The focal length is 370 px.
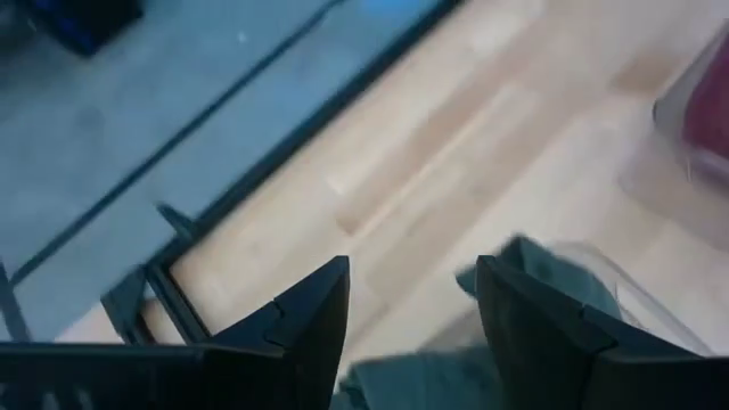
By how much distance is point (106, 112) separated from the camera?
72.86 inches

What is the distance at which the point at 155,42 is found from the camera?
2.04m

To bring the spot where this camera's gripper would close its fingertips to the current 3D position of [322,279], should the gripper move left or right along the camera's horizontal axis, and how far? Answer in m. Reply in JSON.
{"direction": "left", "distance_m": 0.021}

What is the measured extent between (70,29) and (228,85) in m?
1.05

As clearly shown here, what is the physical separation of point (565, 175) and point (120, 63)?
2.37 meters

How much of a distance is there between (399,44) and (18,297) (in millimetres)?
1717

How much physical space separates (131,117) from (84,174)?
345 millimetres

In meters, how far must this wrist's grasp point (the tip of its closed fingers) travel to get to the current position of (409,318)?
0.29

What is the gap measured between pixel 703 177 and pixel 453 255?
0.910ft

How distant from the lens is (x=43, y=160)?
1.77 metres

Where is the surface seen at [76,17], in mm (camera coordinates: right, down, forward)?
(-1580, -1039, 1983)

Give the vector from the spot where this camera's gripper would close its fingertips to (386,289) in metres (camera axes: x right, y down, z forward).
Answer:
(0.010, 0.068, 0.289)

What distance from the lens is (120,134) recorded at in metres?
1.76

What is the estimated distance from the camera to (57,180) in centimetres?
170.0

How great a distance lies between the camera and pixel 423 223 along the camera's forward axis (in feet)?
1.39

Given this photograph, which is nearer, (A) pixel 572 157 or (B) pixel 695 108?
(B) pixel 695 108

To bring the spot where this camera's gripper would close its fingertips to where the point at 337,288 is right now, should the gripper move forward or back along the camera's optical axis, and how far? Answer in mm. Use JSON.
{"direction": "back", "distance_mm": 27}

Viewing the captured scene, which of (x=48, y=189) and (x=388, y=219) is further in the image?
(x=48, y=189)

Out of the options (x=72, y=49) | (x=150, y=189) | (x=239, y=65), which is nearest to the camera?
(x=150, y=189)

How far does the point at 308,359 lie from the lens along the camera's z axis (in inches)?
2.40

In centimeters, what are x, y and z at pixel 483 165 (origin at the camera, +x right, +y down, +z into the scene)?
(14.0, -5.2, 44.4)

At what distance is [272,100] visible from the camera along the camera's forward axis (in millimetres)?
1690

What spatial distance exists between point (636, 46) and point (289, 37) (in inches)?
68.13

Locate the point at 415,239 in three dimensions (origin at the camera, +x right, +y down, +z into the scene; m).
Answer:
(0.054, 0.035, 0.418)

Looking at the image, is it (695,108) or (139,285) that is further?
(139,285)

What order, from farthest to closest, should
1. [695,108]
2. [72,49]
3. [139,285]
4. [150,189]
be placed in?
[72,49]
[150,189]
[139,285]
[695,108]

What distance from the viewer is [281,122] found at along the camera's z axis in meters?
1.62
